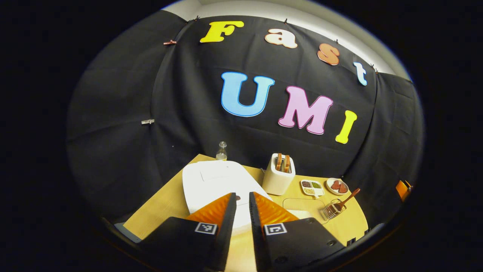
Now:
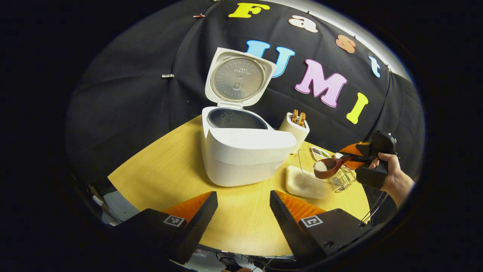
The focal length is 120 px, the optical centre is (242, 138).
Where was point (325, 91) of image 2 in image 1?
[311, 120]
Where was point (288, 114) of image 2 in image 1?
[273, 157]
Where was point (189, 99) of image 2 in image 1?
[174, 144]
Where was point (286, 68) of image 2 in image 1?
[267, 102]
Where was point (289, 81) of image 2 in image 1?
[271, 116]
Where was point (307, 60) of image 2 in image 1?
[288, 88]
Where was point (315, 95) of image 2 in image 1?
[300, 126]
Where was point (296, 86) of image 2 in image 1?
[280, 121]
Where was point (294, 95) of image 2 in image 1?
[278, 131]
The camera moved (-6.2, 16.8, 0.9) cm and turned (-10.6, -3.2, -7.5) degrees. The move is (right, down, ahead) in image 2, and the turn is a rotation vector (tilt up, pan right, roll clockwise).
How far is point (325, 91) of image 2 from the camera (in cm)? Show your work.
In image 1: (311, 120)
Lens distortion: too large to triangulate
Estimated depth: about 62.4 cm
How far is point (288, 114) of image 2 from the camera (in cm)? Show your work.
In image 1: (273, 157)
Lens distortion: too large to triangulate
Estimated depth: about 62.9 cm
